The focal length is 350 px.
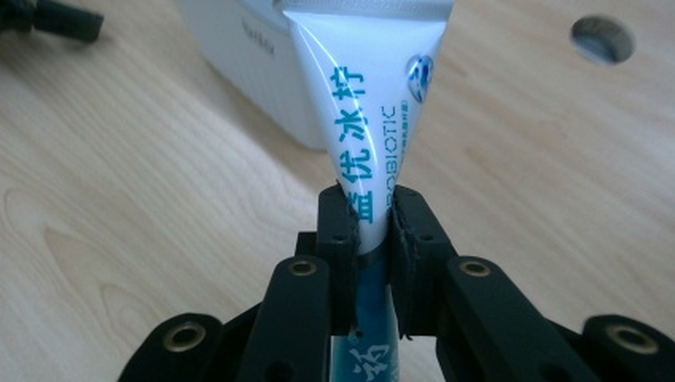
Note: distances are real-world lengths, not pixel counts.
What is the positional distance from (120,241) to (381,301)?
0.20m

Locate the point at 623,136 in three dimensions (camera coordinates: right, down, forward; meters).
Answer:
(0.208, -0.041, 0.248)

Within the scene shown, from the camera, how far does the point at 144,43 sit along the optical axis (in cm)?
27.0

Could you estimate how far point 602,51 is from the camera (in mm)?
279

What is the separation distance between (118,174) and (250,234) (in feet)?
0.34

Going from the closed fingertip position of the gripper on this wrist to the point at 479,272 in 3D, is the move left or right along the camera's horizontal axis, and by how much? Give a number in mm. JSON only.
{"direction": "right", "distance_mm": 21}

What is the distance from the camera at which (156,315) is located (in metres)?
0.20

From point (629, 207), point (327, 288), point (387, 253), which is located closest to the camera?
point (327, 288)

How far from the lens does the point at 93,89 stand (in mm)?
256

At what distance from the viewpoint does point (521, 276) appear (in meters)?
0.21

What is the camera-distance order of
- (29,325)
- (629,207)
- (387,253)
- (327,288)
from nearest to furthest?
(327,288) → (387,253) → (29,325) → (629,207)

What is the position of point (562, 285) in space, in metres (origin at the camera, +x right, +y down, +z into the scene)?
(0.141, 0.058, 0.213)

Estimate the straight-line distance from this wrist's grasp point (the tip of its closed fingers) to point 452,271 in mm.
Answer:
45

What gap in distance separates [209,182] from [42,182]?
0.11 m

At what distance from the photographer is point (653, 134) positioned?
0.25m

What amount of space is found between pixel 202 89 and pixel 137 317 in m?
0.16

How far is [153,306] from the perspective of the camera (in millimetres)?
207

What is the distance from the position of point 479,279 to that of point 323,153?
183mm

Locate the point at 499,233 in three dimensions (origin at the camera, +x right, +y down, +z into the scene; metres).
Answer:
(0.106, 0.027, 0.224)

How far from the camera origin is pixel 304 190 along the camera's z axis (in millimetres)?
232

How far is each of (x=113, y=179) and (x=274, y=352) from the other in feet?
0.77

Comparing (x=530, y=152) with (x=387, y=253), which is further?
(x=530, y=152)

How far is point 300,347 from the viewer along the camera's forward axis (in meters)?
0.05

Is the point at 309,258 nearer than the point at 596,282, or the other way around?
the point at 309,258

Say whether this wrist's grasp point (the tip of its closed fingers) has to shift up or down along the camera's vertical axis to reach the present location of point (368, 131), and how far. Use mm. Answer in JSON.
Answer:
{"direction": "up", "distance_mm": 22}

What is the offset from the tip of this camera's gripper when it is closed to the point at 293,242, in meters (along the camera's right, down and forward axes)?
(-0.036, 0.024, 0.108)
